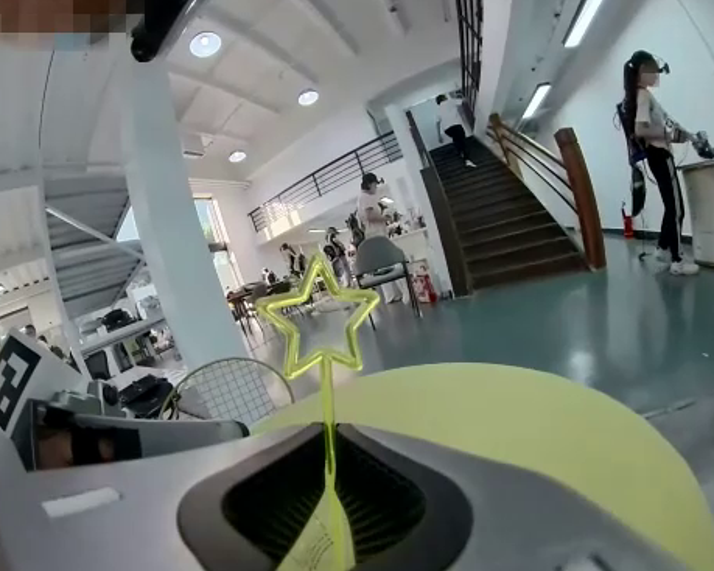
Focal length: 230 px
distance from the surface at (484,167) to the surface at (400,95) ... 3.92 m
the surface at (147,156) distance from lens ... 0.78 m
the surface at (147,156) / the surface at (481,119) distance ... 4.96 m
depth order the surface at (484,167) vs the surface at (318,112) - farther ... the surface at (318,112)
